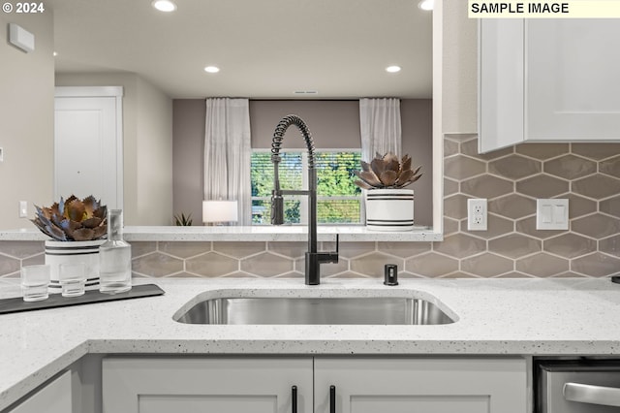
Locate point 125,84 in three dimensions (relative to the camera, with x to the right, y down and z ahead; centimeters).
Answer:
(-205, -135, 470)

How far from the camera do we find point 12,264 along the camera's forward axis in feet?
4.38

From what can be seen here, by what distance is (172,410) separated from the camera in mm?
784

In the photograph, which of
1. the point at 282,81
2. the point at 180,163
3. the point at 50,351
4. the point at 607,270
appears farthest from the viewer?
the point at 180,163

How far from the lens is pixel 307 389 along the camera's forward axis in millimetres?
783

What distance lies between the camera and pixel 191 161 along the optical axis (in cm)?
592

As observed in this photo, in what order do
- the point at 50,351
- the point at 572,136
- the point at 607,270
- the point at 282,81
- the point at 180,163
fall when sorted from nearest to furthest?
the point at 50,351 → the point at 572,136 → the point at 607,270 → the point at 282,81 → the point at 180,163

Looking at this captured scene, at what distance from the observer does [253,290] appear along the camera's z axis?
123 cm

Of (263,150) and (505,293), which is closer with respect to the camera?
(505,293)

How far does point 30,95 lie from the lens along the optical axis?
288 centimetres

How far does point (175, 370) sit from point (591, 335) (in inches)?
30.5

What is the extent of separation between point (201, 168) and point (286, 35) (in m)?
2.83

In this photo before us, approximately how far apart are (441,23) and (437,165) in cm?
45

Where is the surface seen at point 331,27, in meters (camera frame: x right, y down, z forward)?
(0.18, -1.47, 3.48)

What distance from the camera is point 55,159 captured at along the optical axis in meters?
4.68

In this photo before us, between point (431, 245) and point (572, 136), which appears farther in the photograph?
point (431, 245)

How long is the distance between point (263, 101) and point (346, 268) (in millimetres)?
4879

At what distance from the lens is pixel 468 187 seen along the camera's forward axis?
135cm

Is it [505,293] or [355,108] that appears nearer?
[505,293]

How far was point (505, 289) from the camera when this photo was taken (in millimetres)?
1202

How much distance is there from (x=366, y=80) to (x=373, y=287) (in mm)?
4195

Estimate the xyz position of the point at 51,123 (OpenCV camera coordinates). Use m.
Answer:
(-1.91, -0.61, 3.13)

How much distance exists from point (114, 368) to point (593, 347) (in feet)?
2.88
